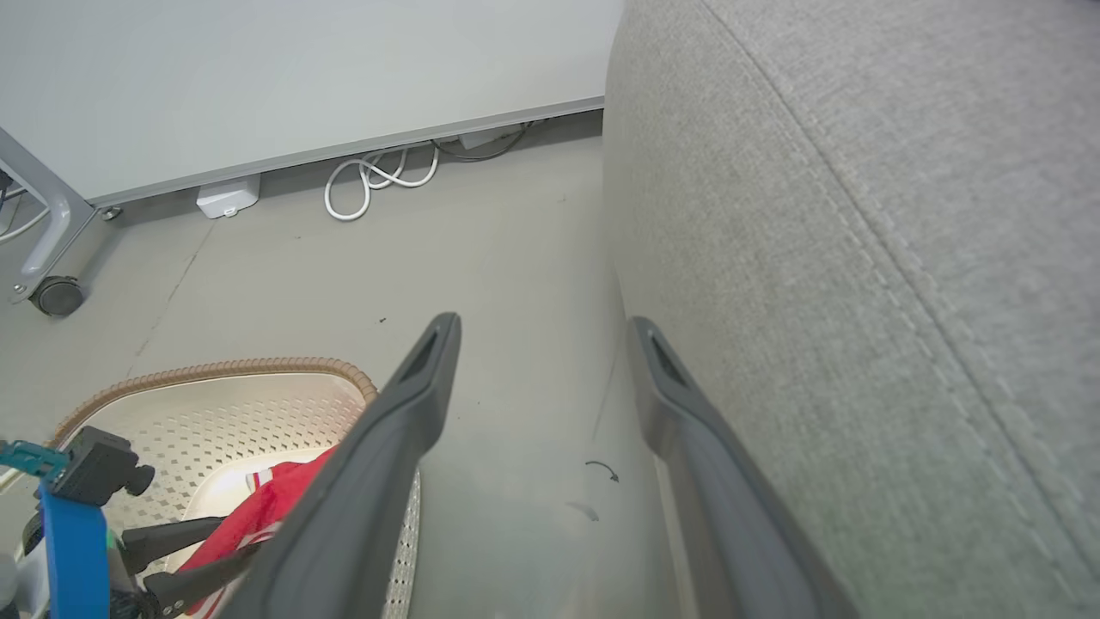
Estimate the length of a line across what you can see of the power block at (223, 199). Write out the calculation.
Real size ≈ 10.0 cm
Endpoints: (197, 205), (258, 192)
Size in the image = √((258 − 197)² + (205 − 192)²) = 62 px
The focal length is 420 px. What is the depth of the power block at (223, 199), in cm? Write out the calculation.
Depth = focal length × real size / size in the image = 420 × 10.0 / 62 = 67.7 cm
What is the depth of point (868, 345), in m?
0.099
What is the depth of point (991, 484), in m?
0.074
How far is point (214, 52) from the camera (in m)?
0.521
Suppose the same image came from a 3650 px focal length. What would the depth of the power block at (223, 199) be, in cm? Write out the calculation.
Depth = focal length × real size / size in the image = 3650 × 10.0 / 62 = 588.7 cm
